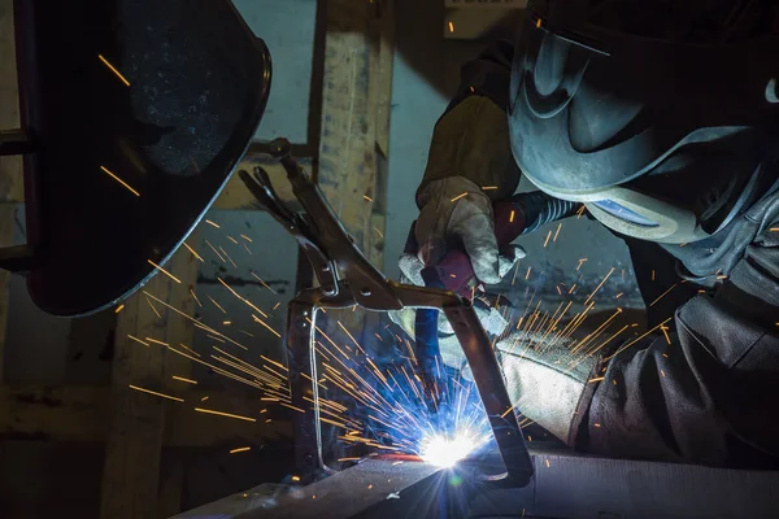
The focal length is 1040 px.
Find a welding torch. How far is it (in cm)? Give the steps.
Pixel: (468, 282)
Edges: (418, 375), (535, 191)
Apparent span = sqrt((535 - 418)**2 + (375 - 191)**2) = 218 px
Physical span ~ 17.0 cm
Distance from the camera = focal length * physical span / apparent span = 1040 * 17.0 / 218 = 81.1 cm
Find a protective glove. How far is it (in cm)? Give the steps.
Pixel: (464, 192)
Edges: (420, 284), (479, 96)
Apparent span = sqrt((479 - 420)**2 + (284 - 96)**2) = 197 px
Physical span ~ 16.8 cm
Distance from the camera = focal length * physical span / apparent span = 1040 * 16.8 / 197 = 88.7 cm
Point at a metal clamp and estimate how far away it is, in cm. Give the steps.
Pixel: (369, 297)
Edges: (239, 173), (527, 482)
Apparent span = sqrt((527 - 239)**2 + (482 - 173)**2) = 422 px
Physical span ~ 26.7 cm
Distance from the camera = focal length * physical span / apparent span = 1040 * 26.7 / 422 = 65.8 cm
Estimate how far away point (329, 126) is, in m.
0.903
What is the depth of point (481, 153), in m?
0.892
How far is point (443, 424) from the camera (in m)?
0.784
